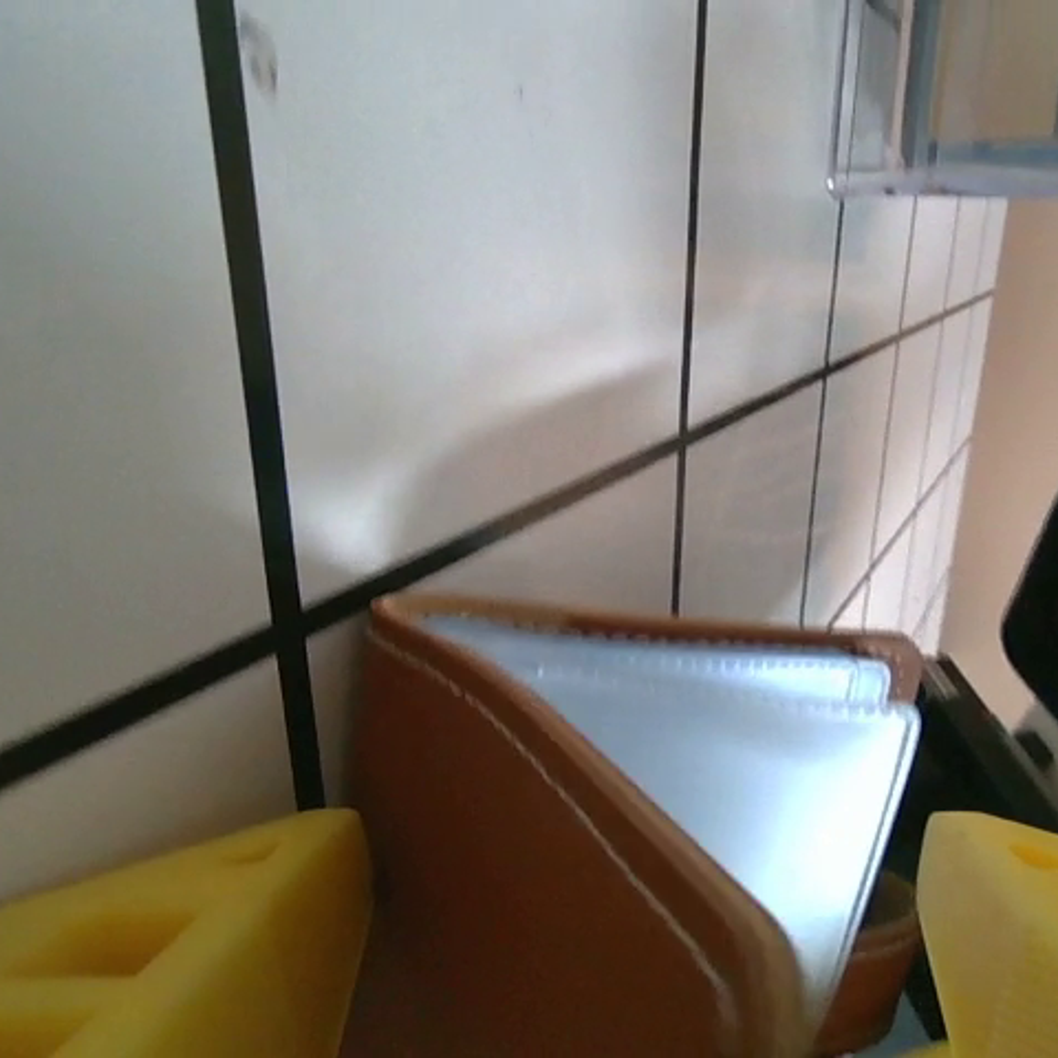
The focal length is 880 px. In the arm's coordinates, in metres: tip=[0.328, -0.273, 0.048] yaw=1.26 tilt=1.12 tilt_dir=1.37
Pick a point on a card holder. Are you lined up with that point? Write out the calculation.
Card holder: pixel (571, 880)
Where the gripper would land if lowered straight down: (377, 760)
Error right in the picture: about -0.014 m (measured parallel to the ground, though from here the point appears right of the landing spot)
Error up in the picture: about 0.007 m (measured parallel to the ground, though from here the point appears below the landing spot)
Picture right, in the arm's axes = (cos(yaw), sin(yaw)) = (cos(1.26), sin(1.26)) = (0.306, 0.952)
Picture up, in the arm's axes = (-sin(yaw), cos(yaw)) = (-0.952, 0.306)
Move = error right * picture right + error up * picture up = -0.014 * (0.306, 0.952) + 0.007 * (-0.952, 0.306) = (-0.011, -0.011) m
Goal = tip + move = (0.328, -0.273) + (-0.011, -0.011) = (0.317, -0.284) m
Length of the move = sqrt((-0.011)^2 + (-0.011)^2) = 0.016 m
Lined up (within 0.02 m)? 0.016 < 0.02, so yes
